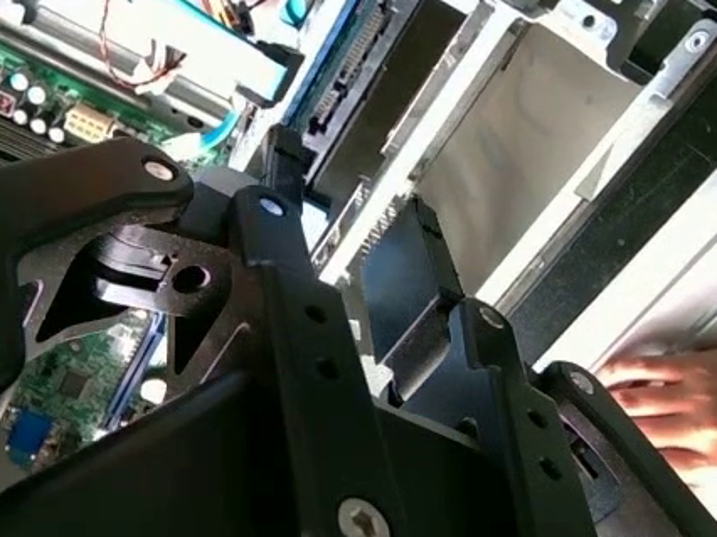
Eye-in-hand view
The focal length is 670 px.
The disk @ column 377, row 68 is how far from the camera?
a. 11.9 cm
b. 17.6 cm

b.

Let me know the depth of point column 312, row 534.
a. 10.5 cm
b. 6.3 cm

b.

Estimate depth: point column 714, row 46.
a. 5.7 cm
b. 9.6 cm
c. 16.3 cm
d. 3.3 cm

c.

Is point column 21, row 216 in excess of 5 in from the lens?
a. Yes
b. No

b.

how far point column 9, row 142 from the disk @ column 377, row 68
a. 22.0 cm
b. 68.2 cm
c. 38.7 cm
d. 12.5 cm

a.

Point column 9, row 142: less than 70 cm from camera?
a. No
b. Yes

b.

